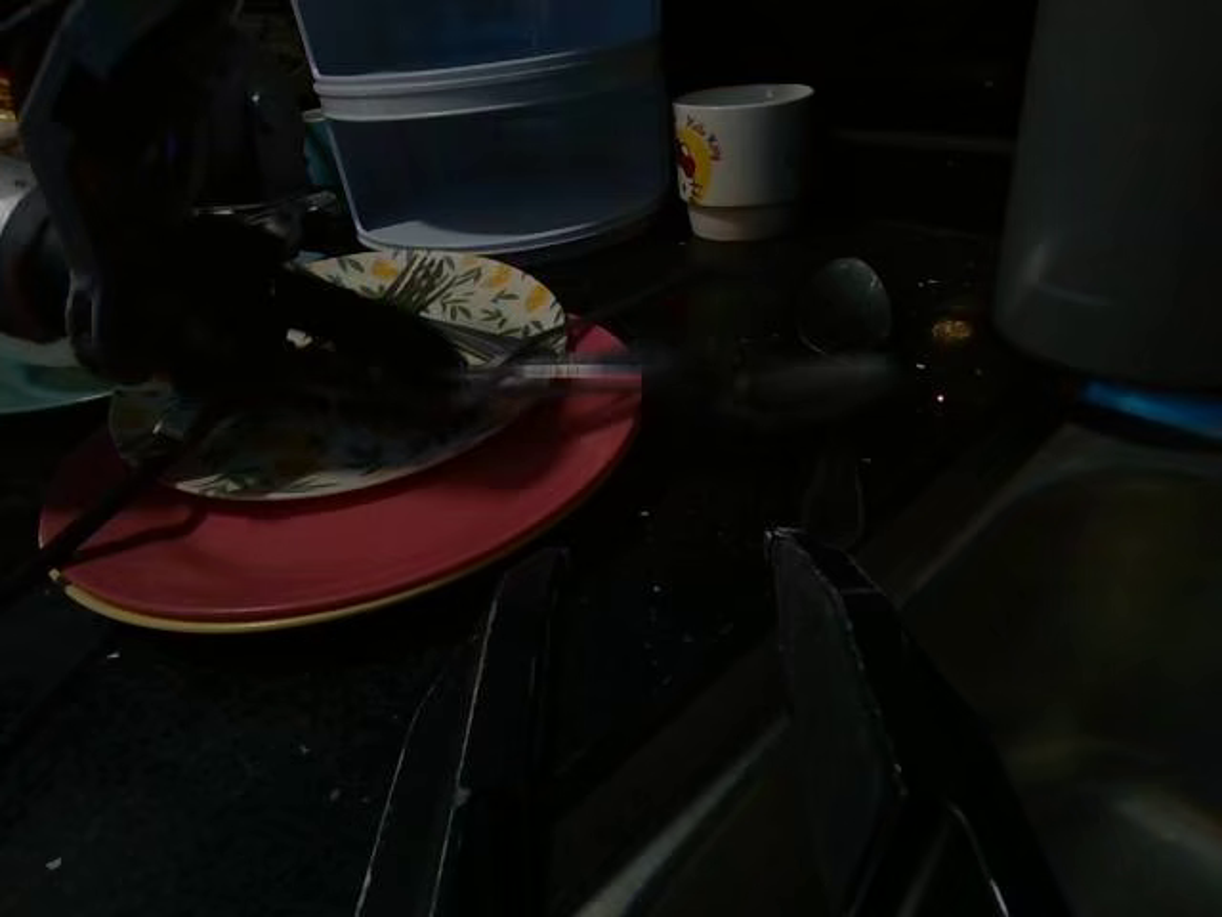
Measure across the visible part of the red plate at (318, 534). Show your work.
Real span ~ 15.8 cm
Endpoints: (76, 588), (606, 472)
Span in the image = sqrt((606 - 76)**2 + (588 - 472)**2) = 543 px
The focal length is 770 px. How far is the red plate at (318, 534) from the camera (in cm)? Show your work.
Depth = focal length * real span / span in the image = 770 * 15.8 / 543 = 22.4 cm
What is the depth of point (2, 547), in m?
0.27
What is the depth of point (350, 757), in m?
0.18
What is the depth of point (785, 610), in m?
0.10
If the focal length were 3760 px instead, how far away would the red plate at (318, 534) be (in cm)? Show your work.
Depth = focal length * real span / span in the image = 3760 * 15.8 / 543 = 109.4 cm
